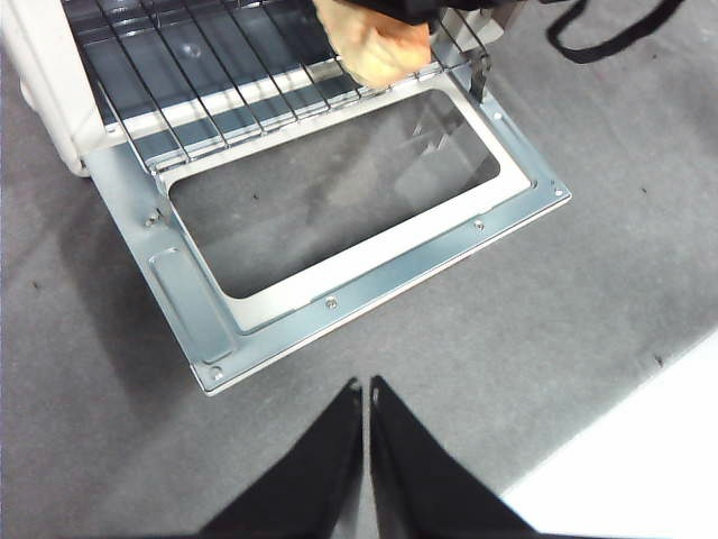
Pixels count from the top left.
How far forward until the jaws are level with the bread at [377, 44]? 203 millimetres.
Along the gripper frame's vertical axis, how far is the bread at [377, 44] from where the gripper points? Up: 90 millimetres.
